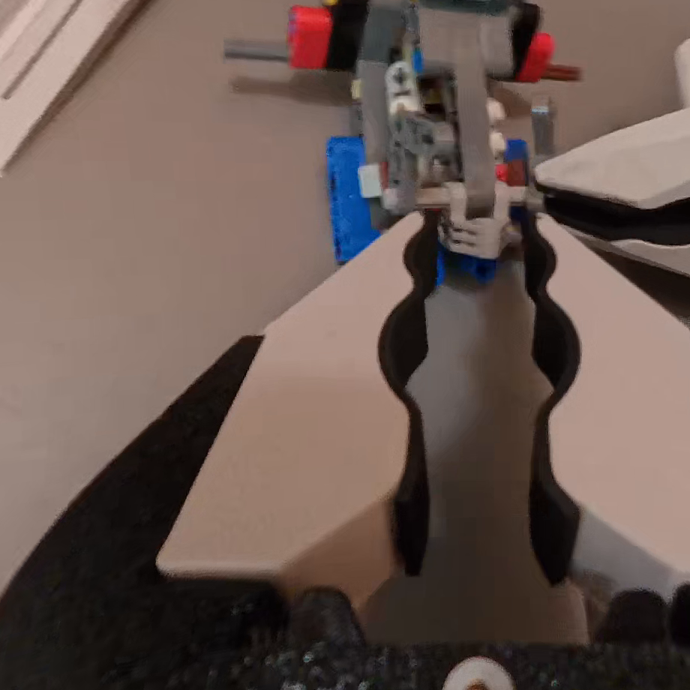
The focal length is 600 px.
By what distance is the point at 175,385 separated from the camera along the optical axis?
14.5cm

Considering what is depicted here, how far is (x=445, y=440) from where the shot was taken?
0.160 meters

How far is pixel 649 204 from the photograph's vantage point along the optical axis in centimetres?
12.9

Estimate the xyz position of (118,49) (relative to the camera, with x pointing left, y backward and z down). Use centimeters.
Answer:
(5.0, -15.3, -7.1)

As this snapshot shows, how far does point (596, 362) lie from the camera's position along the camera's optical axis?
85 millimetres

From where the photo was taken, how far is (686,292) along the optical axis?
0.196m

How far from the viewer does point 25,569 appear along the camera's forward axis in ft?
0.257

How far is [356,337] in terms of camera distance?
0.098 meters

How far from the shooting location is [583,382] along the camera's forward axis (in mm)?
82

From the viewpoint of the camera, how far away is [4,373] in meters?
0.137
